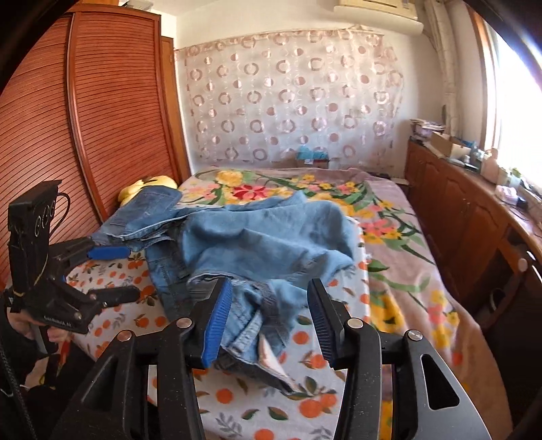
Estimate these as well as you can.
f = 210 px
<question>Which sits in front relative to the camera, the spot at column 252, row 74 or the spot at column 286, row 184?</question>
<answer>the spot at column 286, row 184</answer>
<question>Estimate the distance from the camera to the spot at column 215, row 255.</question>
<answer>around 1.1 ft</answer>
<question>Range to the spot at column 387, row 161?</question>
<answer>around 5.8 ft</answer>
<question>The spot at column 390, row 124 is how far from the camera?</question>
<answer>around 5.1 ft</answer>
<question>How far is the spot at column 186, row 321 from me, looking through this camera?</question>
<answer>around 0.3 ft</answer>
<question>distance between the spot at column 252, row 74 and the spot at column 286, row 184?</question>
<answer>around 4.3 ft</answer>
